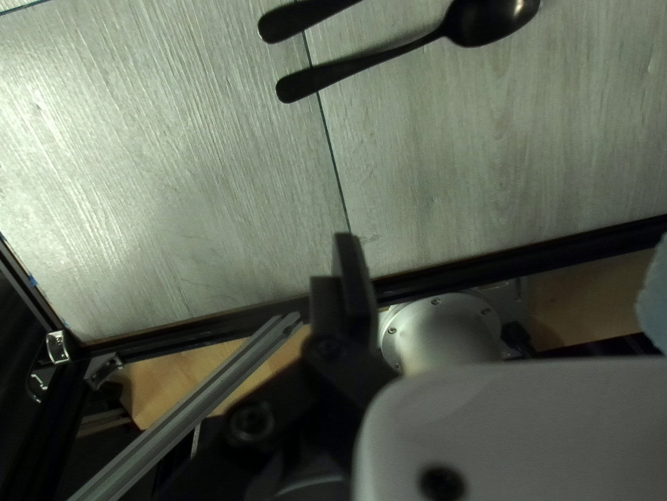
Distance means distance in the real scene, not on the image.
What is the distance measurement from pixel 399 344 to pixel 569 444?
461 millimetres

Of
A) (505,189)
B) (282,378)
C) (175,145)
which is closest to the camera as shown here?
(282,378)

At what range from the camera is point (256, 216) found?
0.447 metres

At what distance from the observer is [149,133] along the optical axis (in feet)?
1.291

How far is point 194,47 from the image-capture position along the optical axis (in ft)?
1.181

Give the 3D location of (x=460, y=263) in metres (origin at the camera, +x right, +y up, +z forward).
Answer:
(0.123, -0.013, 0.499)

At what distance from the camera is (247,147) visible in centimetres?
40.8

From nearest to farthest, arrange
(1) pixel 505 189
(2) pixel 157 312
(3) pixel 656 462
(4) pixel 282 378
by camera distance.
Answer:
(3) pixel 656 462, (4) pixel 282 378, (1) pixel 505 189, (2) pixel 157 312

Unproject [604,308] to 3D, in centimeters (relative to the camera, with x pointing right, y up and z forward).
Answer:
(28.4, -6.1, 54.4)

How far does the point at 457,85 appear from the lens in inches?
15.55

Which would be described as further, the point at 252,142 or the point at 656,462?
the point at 252,142

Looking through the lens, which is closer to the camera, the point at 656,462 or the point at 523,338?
the point at 656,462

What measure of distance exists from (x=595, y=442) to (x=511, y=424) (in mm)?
11

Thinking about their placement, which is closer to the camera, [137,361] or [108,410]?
[137,361]

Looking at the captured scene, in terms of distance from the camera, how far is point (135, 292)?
0.485m

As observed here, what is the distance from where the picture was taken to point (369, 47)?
14.65 inches

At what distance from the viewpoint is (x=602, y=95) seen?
411 mm

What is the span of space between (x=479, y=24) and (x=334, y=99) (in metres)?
0.117

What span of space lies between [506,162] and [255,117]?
217mm

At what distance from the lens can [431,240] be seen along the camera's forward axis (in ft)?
1.571

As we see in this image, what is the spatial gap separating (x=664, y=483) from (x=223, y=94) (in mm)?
371

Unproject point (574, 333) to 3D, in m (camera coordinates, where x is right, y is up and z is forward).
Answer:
(0.262, -0.090, 0.564)

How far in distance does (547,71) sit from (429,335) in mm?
247
